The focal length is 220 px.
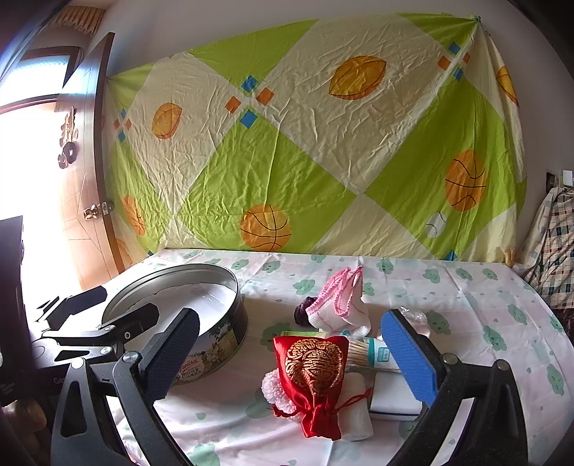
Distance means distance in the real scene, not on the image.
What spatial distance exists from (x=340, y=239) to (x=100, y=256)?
1075 mm

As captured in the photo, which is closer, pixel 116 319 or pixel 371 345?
pixel 116 319

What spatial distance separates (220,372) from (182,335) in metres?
0.22

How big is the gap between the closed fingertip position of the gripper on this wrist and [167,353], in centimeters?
7.7

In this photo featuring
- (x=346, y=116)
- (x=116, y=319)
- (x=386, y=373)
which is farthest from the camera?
(x=346, y=116)

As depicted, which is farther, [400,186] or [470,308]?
[400,186]

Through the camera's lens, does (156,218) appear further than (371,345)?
Yes

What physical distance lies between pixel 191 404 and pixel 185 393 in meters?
0.02

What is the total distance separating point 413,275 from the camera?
0.45 m

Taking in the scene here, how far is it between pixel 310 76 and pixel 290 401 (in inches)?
23.68

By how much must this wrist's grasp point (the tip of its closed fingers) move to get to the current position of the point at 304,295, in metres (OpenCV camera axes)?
(0.027, 0.059, 0.299)

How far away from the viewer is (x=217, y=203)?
1.946ft

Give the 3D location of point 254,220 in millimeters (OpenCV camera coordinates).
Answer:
(-96, -70, 589)

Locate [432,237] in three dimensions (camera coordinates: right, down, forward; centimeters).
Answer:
(37.3, -2.5, 48.9)

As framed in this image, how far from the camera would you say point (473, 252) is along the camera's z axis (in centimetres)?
45.6

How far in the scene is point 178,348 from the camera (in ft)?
0.27

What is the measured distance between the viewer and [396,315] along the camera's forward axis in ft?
0.32

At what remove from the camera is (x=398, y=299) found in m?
0.38

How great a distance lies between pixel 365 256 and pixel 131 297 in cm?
56.7

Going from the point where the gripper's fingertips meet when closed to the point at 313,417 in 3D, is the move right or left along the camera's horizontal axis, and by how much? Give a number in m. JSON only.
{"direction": "right", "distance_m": 0.020}

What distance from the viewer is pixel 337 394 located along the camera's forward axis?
179 millimetres

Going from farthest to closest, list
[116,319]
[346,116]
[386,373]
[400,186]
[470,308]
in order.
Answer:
[400,186]
[346,116]
[470,308]
[386,373]
[116,319]

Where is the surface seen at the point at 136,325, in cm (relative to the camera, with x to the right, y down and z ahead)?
(-10.5, 5.4, 11.7)

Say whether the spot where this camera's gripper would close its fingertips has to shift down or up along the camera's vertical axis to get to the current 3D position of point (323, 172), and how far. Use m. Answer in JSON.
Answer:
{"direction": "up", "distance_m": 0.210}

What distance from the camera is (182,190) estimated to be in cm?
60.6

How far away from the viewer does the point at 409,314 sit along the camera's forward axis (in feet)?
0.86

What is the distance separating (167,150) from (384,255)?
0.71 meters
